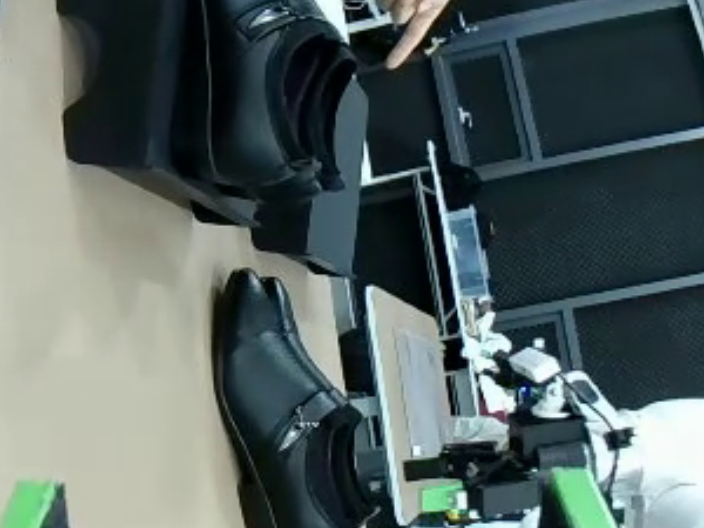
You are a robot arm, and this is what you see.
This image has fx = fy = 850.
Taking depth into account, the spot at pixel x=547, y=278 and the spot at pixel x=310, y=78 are 14 feet apart.
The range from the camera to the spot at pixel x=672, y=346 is 15 feet.
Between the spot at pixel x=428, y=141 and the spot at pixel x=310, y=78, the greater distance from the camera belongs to the spot at pixel x=428, y=141.
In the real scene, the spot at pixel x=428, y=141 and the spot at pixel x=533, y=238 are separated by 3 feet, point to point.
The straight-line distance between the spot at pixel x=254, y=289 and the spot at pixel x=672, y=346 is 14 feet.
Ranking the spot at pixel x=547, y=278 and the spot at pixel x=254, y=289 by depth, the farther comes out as the spot at pixel x=547, y=278.
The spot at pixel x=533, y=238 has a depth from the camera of 16 feet.
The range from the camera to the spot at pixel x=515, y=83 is 16 feet.
